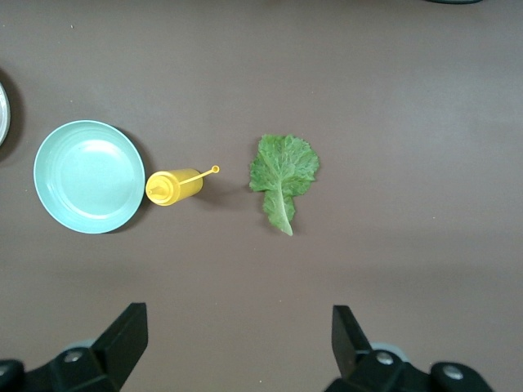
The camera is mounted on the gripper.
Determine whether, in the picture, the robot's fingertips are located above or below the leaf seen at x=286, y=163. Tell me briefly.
The robot's fingertips appear below the leaf seen at x=286, y=163 in the picture.

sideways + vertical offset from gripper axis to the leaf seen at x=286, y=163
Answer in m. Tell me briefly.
Shift 0.054 m to the right and 0.073 m up.

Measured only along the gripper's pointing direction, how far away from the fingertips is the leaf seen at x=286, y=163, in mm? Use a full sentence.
The remaining forward travel before the fingers are even with the leaf seen at x=286, y=163 is 387 mm.

